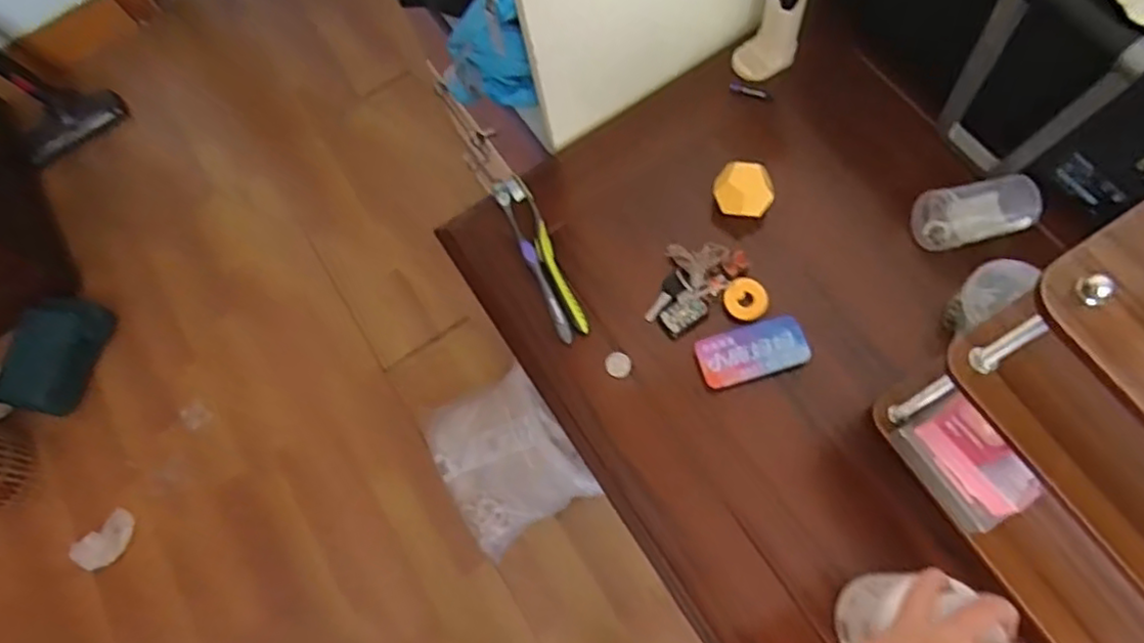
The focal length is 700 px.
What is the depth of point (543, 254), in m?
0.669
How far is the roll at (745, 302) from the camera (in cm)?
64.3
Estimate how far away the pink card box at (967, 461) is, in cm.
51.6
